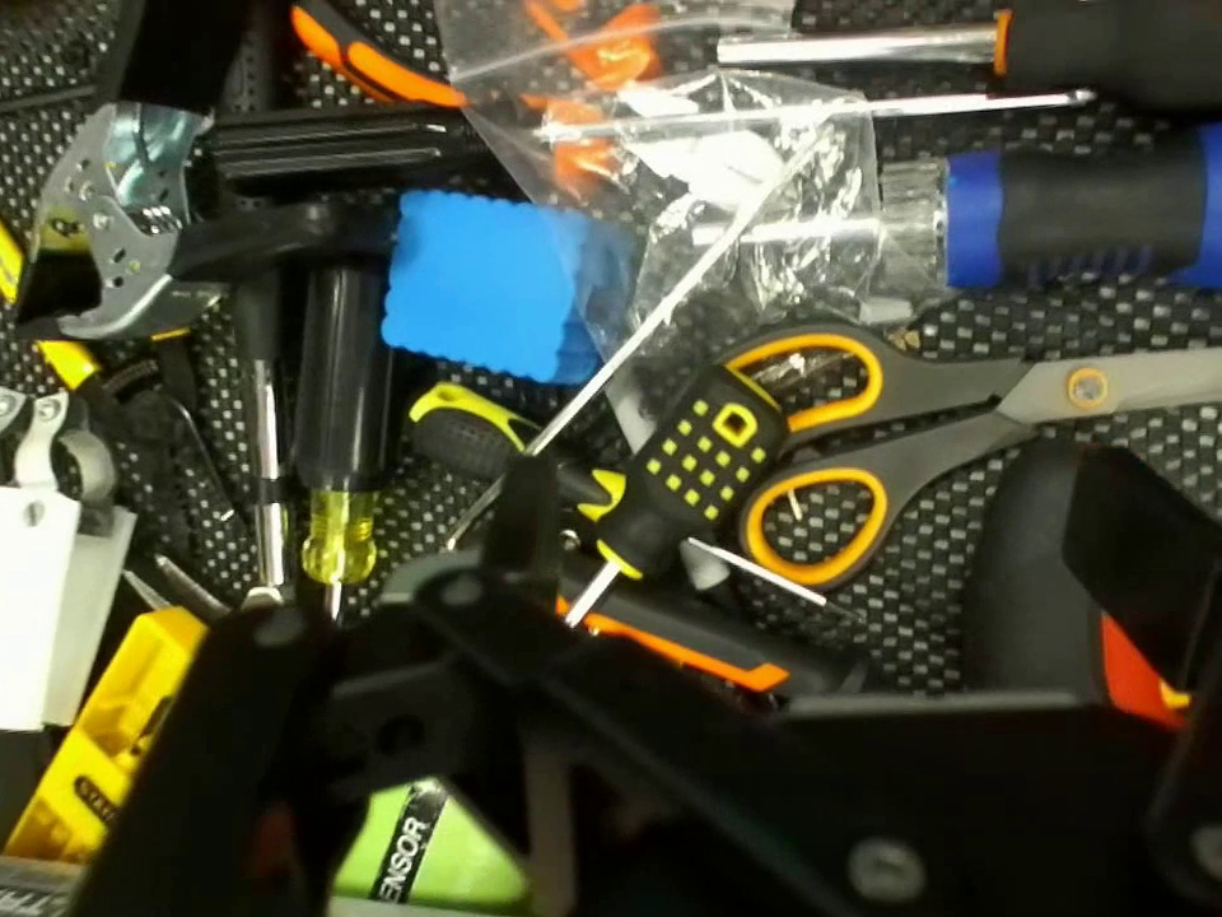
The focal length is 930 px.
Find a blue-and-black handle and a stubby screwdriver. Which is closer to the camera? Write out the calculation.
Blue-and-black handle: pixel (1138, 204), depth ~ 26.2 cm
Stubby screwdriver: pixel (700, 466), depth ~ 29.1 cm
Depths: 26.2 < 29.1
Closer to the camera: blue-and-black handle
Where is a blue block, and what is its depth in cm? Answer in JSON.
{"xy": [488, 279], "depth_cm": 29.7}
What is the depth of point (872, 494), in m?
0.311
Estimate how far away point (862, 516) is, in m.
0.318
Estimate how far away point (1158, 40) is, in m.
0.256
